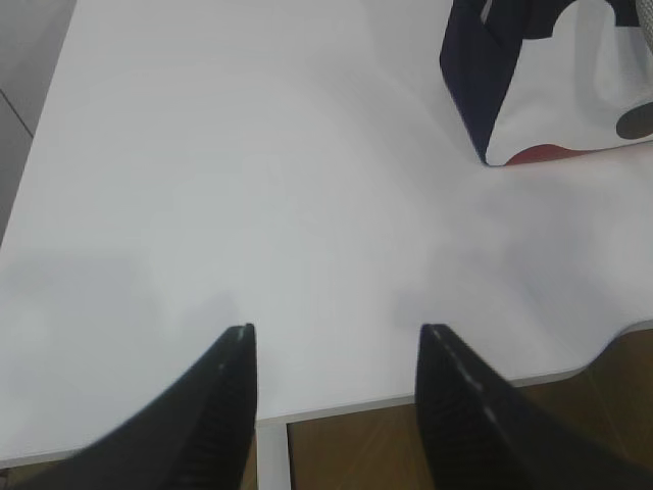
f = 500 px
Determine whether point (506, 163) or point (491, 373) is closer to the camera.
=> Point (491, 373).
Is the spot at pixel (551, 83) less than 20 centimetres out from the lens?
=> No.
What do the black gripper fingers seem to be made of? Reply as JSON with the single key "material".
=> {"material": "plastic"}
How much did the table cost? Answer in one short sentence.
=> The photo can't show what the table cost.
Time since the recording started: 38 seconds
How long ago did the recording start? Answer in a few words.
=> 38 seconds ago
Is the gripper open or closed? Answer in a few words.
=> It is open.
